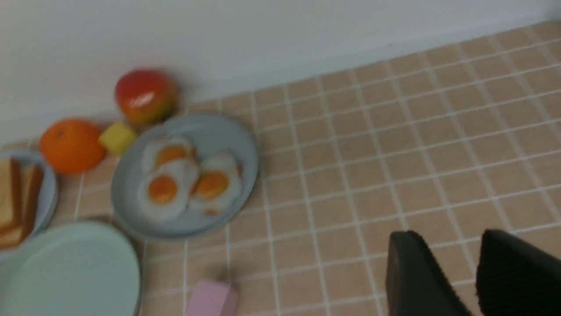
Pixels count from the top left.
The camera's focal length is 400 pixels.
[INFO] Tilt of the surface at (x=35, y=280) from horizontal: 10°
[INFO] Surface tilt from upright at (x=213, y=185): 89°
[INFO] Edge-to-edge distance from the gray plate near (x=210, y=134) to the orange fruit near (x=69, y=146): 3 cm
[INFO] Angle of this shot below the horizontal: 54°
